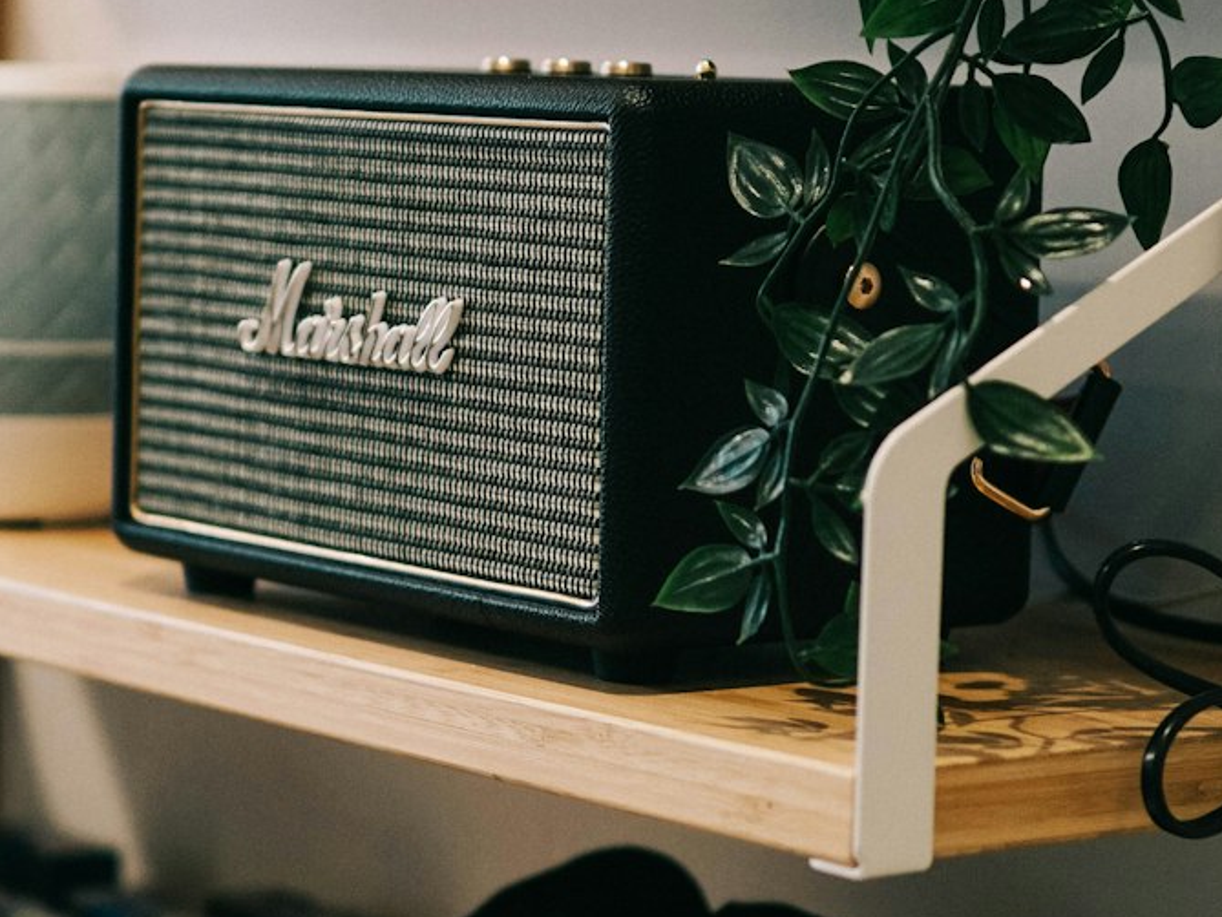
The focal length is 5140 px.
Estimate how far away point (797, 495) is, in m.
1.612
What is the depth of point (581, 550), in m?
1.634
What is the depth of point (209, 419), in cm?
181.3
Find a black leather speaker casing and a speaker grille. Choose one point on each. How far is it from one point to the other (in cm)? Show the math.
Black leather speaker casing: at (528, 346), depth ≈ 165.5 cm
Speaker grille: at (353, 421), depth ≈ 173.4 cm
Gap across the image ≈ 6.3 cm
Depth gap = 173.4 − 165.5 = 7.9 cm
Straight-line distance = √(gap across the image² + depth gap²) = √(6.3² + 7.9²) = 10.1 cm
